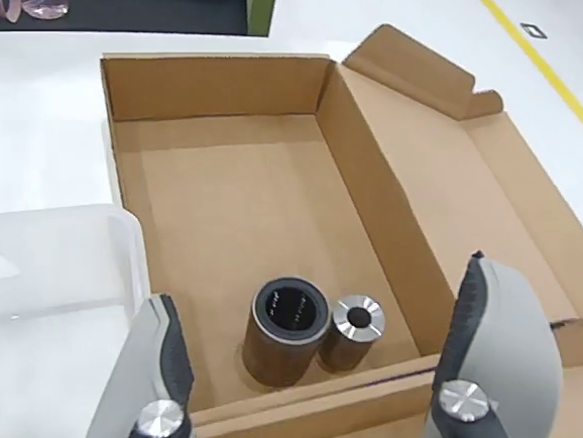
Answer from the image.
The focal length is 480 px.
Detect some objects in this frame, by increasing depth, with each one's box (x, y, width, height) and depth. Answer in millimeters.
1. black metal cylinder: [242, 278, 88, 110], 335 mm
2. silver metal cylinder: [319, 295, 66, 77], 355 mm

